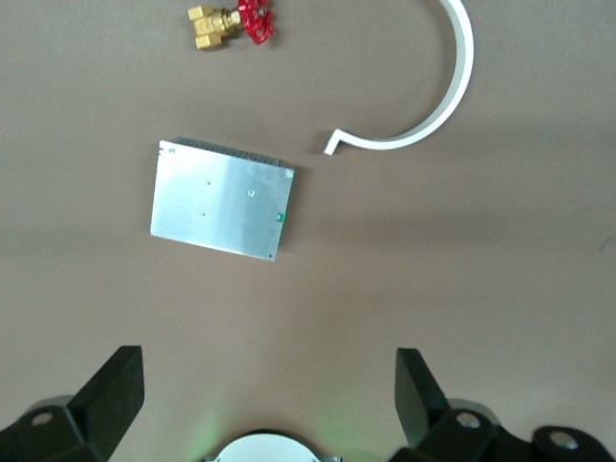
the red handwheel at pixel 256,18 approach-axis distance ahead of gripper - 21.7 cm.
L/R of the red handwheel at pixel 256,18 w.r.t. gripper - Left.
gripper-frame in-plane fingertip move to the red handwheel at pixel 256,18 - 2.4 cm left / 20.5 cm up.
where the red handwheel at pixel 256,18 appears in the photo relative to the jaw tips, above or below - Above.
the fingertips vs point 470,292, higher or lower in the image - Lower.
